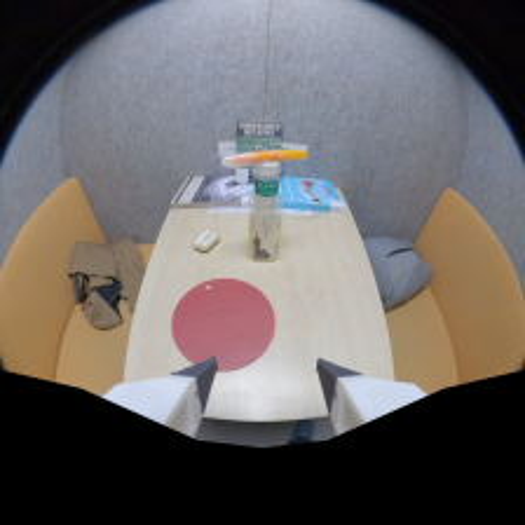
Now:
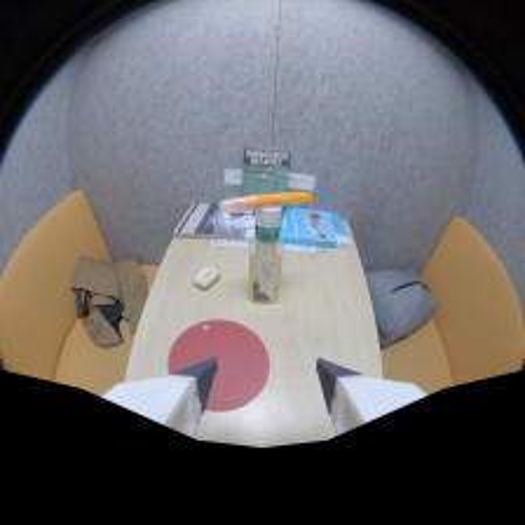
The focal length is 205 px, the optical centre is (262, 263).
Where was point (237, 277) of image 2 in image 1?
[237, 240]
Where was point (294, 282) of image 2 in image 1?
[292, 242]
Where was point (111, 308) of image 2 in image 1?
[109, 288]
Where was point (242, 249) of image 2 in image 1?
[239, 214]
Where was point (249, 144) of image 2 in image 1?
[242, 117]
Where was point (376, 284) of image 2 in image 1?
[372, 249]
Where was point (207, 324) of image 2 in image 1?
[209, 284]
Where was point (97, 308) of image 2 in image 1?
[95, 290]
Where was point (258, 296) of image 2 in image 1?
[259, 254]
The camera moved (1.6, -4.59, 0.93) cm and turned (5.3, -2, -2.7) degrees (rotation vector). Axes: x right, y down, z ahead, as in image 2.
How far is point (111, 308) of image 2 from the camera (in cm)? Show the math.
In image 1: (109, 288)
Lens distortion: too large to triangulate
Depth ≈ 62.0 cm
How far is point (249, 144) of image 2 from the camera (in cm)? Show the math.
In image 1: (242, 117)
Lens distortion: too large to triangulate
Depth ≈ 55.3 cm
